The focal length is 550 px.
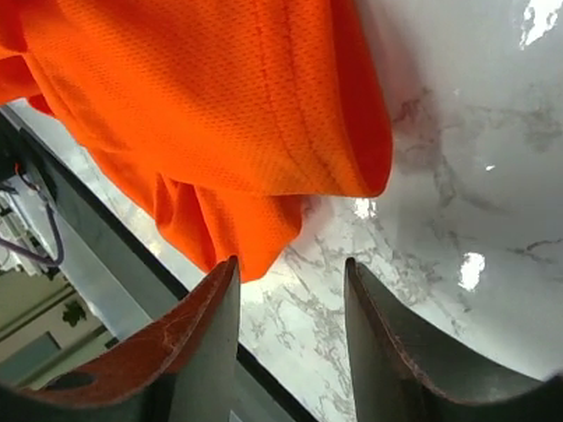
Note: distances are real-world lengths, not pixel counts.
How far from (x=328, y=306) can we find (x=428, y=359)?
0.123 m

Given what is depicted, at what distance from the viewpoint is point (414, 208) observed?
0.133m

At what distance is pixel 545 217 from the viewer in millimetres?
103

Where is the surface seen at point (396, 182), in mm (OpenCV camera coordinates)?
(28, -7, 133)

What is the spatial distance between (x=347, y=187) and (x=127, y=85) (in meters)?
0.066

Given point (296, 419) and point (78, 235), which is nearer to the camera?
point (296, 419)

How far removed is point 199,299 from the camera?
0.115 m

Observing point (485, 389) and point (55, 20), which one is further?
point (55, 20)

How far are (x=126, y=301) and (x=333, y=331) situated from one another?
0.432 m

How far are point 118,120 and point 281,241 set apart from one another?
0.065 metres

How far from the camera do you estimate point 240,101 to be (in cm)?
12.0

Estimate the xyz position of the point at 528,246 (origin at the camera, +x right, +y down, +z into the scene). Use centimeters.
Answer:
(5.1, 0.7, 11.1)

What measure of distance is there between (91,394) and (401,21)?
0.274ft

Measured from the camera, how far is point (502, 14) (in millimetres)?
87

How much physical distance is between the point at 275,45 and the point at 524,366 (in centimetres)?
9.8

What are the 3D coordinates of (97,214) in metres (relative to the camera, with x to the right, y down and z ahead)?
(-0.160, 0.003, 0.479)

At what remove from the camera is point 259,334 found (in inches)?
11.78

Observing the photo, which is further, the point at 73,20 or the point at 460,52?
the point at 73,20

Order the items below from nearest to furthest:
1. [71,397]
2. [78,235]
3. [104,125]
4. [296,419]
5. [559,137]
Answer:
[71,397]
[559,137]
[104,125]
[296,419]
[78,235]

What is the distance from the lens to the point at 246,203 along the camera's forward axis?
0.171m

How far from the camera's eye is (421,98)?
0.365 feet

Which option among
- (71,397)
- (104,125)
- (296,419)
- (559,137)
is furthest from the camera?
(296,419)

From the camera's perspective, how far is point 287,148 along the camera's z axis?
0.120 meters
